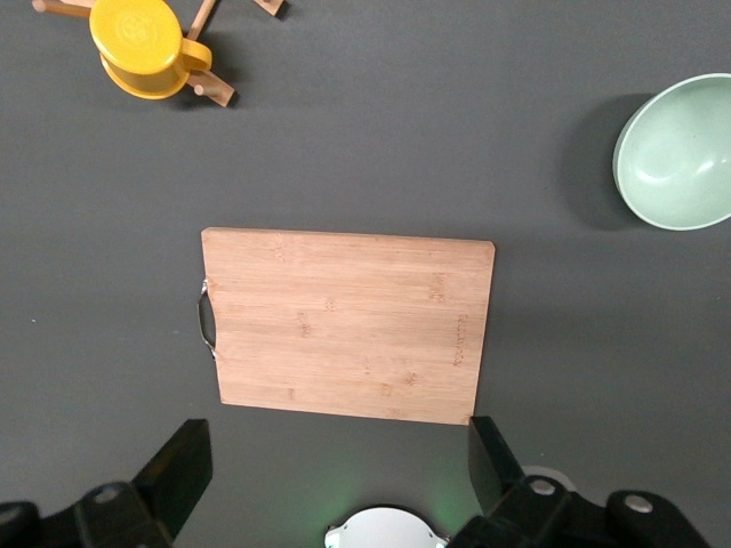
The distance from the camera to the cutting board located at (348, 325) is 53 centimeters.
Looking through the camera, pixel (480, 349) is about 52 centimeters away.
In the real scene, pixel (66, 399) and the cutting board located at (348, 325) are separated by 44 centimeters, point to point.
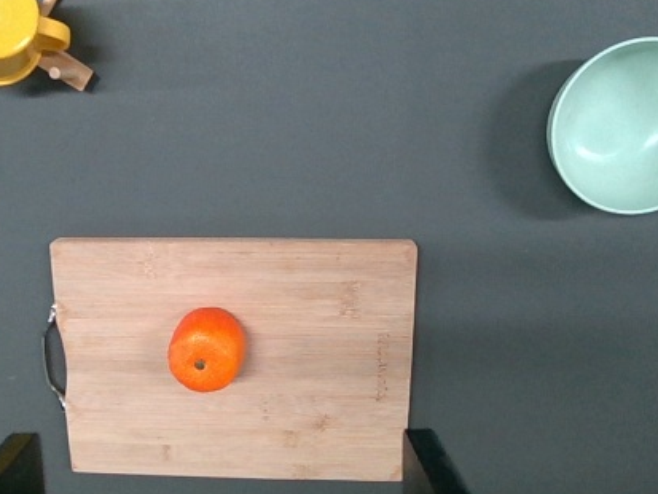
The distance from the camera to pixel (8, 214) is 54 centimeters.
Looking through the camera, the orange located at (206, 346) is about 51 centimeters away.
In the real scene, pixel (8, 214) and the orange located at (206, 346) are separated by 23 centimeters, point to point.
